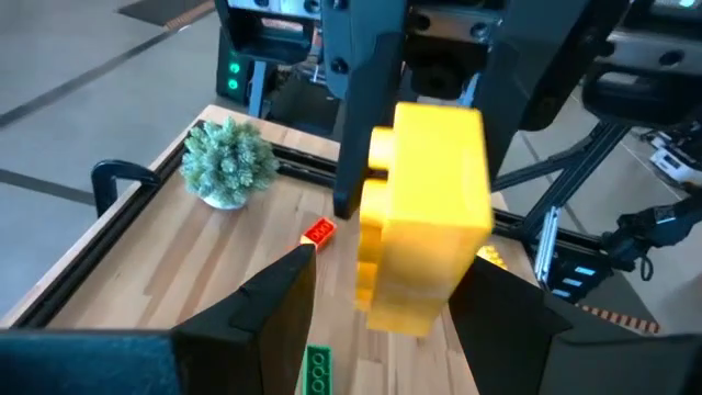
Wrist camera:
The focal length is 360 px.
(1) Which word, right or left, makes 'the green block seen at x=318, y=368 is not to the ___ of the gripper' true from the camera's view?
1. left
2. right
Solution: 2
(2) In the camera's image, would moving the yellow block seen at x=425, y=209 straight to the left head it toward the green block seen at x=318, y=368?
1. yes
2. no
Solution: 1
